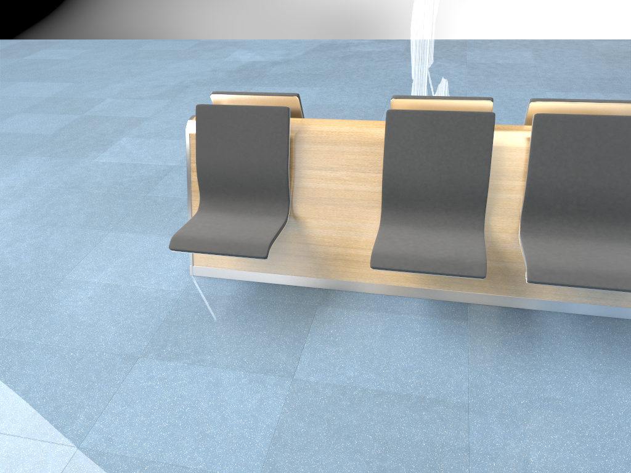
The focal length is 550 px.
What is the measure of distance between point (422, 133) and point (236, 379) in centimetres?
140

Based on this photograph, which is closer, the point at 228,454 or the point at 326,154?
the point at 228,454

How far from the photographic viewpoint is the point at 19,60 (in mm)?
7409

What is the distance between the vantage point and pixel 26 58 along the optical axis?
7479 mm

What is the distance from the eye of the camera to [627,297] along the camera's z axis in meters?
2.55

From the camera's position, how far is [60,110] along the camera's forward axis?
556 cm

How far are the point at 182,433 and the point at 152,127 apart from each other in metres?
3.49

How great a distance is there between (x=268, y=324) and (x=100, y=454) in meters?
0.92

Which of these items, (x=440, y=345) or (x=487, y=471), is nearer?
(x=487, y=471)

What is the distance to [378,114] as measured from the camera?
4983mm

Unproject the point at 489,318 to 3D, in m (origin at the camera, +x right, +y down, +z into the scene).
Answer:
(0.84, 0.39, 2.63)

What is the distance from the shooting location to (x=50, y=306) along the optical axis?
289 centimetres

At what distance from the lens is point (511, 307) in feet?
8.80

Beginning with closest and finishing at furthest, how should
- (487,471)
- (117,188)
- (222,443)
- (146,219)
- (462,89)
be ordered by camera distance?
1. (487,471)
2. (222,443)
3. (146,219)
4. (117,188)
5. (462,89)

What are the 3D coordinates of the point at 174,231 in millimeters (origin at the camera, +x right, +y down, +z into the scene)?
(-890, -29, 3453)

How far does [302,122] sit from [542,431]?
175 cm

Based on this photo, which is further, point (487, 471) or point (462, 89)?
point (462, 89)

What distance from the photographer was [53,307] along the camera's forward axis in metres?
2.88

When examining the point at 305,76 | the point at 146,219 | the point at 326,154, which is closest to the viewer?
the point at 326,154

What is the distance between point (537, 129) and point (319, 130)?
39.9 inches

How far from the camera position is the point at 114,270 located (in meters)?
3.13

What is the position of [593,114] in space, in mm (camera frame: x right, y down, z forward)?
(1299, -572, 2556)

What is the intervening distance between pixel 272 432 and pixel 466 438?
0.74 m
